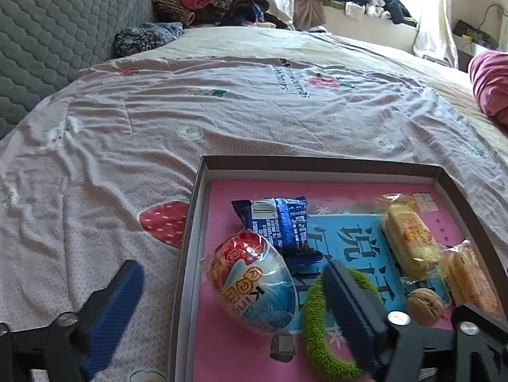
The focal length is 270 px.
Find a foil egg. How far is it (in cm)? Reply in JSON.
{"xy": [252, 286], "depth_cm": 15.0}
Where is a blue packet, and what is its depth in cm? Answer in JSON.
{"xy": [276, 223], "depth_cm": 21.8}
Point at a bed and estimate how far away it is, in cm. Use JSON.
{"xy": [240, 119], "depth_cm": 38.1}
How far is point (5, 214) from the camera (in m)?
0.238
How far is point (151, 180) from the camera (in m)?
0.289
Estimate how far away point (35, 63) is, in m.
0.492
